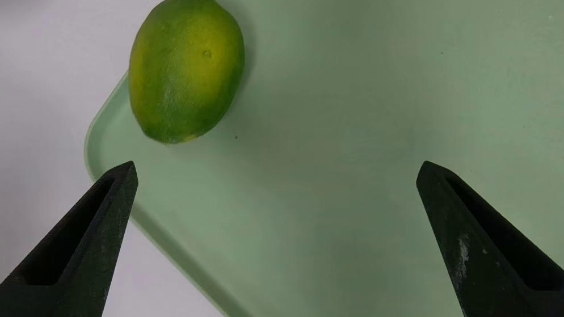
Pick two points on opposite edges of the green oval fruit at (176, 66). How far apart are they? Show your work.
True size ≈ 6.0 cm
Opposite edges: (131, 51), (237, 86)
Size in pixels = √((237 − 131)² + (86 − 51)²) = 112 px
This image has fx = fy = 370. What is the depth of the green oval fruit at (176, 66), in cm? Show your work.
Depth = focal length × true size / size in pixels = 370 × 6.0 / 112 = 19.8 cm
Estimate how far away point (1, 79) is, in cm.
30.8
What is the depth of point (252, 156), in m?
0.234
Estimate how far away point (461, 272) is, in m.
0.092
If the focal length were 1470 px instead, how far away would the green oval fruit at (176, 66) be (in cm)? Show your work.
Depth = focal length × true size / size in pixels = 1470 × 6.0 / 112 = 78.8 cm
